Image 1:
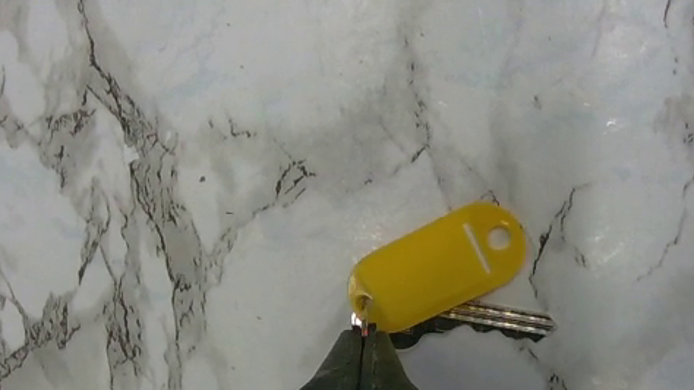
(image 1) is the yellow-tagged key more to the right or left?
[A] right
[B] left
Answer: A
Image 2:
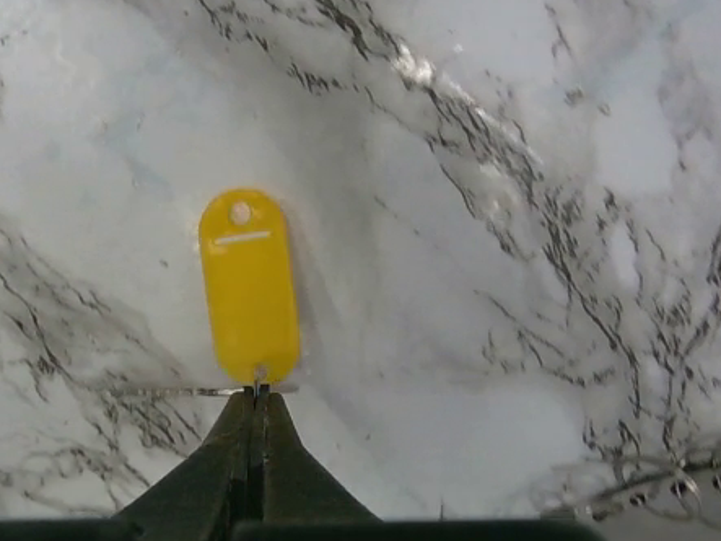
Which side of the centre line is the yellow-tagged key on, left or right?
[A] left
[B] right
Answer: A
